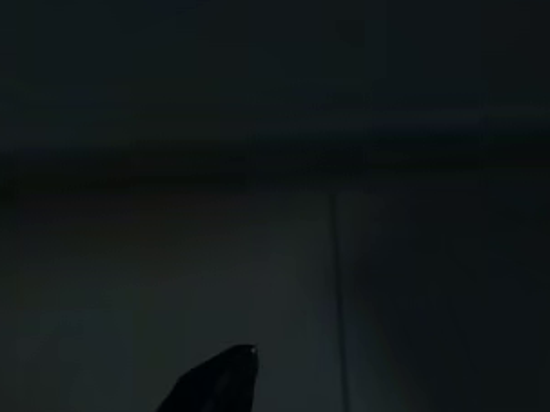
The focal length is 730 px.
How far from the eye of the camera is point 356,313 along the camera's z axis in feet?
2.384

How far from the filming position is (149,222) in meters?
0.805

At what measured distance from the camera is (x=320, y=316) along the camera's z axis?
0.729 metres

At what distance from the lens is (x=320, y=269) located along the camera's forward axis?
0.754m

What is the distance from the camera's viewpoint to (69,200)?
2.699ft

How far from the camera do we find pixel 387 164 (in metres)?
0.752

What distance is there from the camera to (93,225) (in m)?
0.810

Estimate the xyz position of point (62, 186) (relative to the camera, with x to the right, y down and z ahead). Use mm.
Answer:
(-219, -19, 805)

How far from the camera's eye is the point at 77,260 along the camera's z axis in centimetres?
79.6

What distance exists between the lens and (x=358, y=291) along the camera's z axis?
73.8cm
